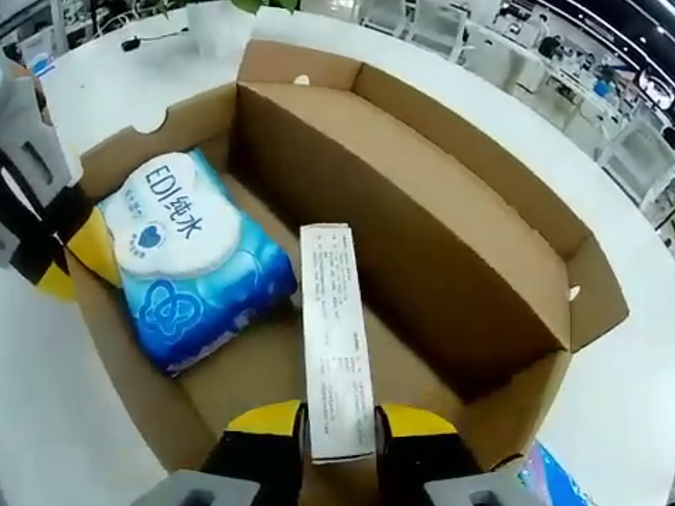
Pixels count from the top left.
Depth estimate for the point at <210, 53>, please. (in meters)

I'd say 0.482 m.

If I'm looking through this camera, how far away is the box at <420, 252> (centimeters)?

Depth: 15.7 cm.

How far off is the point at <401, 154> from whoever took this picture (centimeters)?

It's about 19.3 cm away.

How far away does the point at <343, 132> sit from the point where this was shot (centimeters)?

Roughly 18.2 cm.

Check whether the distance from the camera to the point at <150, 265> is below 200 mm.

Yes

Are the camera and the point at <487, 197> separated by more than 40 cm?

No

